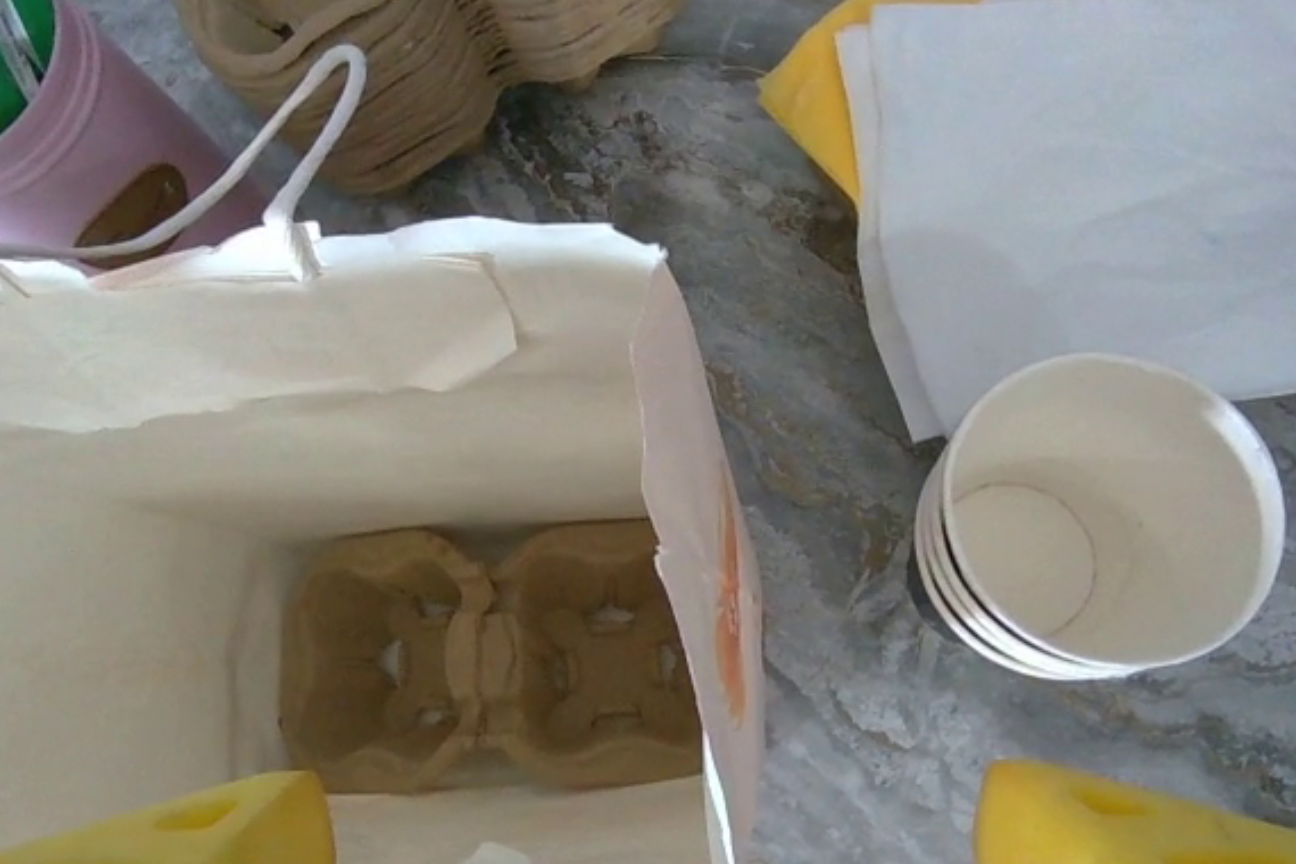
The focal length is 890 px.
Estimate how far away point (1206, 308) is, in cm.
34.5
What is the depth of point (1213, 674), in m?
0.37
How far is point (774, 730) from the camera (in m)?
0.39
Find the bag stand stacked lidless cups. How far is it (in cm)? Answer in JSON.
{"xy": [1108, 517], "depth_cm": 31.7}
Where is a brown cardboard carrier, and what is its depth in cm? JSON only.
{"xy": [494, 655], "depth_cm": 35.0}
